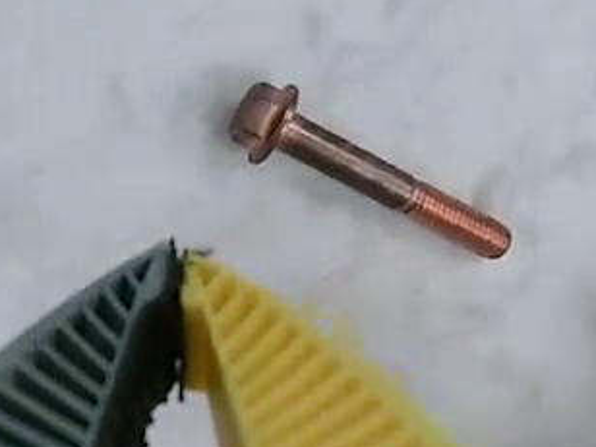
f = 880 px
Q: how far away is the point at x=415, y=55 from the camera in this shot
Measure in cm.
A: ~20.4cm
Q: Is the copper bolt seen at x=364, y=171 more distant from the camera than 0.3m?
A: no
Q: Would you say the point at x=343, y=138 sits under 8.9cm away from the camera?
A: no
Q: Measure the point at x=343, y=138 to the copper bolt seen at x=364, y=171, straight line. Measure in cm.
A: ~0.9cm
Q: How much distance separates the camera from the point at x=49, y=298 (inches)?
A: ~7.7in
